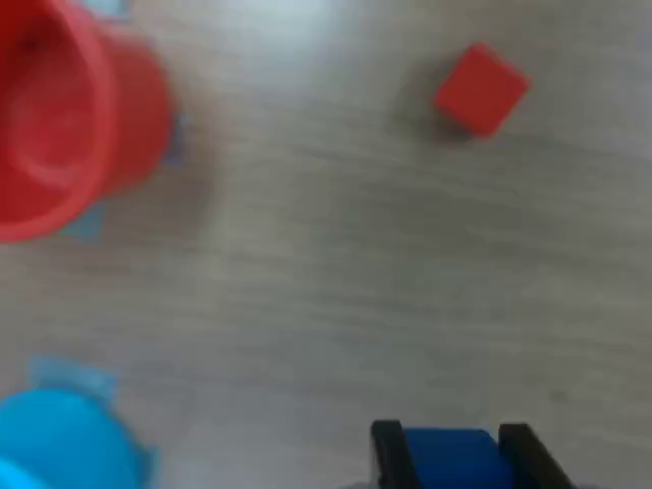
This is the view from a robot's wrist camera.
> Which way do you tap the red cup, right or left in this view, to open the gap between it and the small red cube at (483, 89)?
left
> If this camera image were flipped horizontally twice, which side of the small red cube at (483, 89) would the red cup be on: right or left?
left
